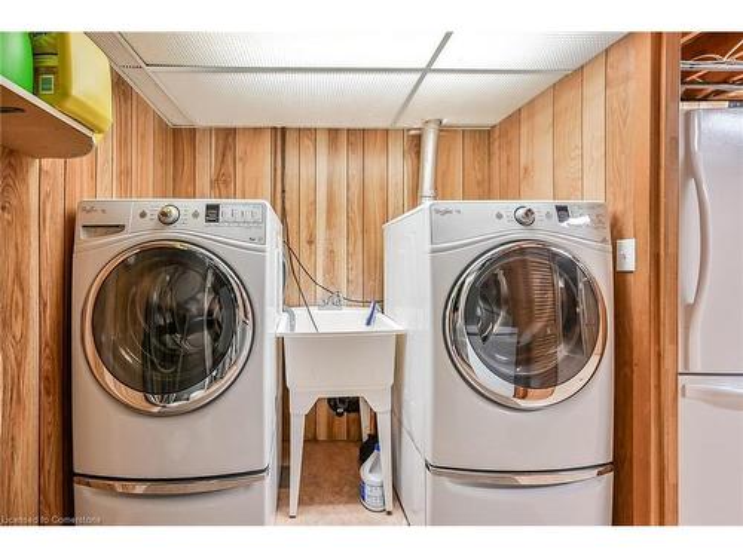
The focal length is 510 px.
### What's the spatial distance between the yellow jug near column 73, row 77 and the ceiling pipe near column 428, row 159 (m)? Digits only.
1.81

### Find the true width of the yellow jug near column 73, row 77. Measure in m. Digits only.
0.21

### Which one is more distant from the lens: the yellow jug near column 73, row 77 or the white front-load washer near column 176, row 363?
white front-load washer

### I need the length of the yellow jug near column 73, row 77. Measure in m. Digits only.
0.32

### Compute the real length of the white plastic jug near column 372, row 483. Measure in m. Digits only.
0.28

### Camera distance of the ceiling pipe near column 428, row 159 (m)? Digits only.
2.83

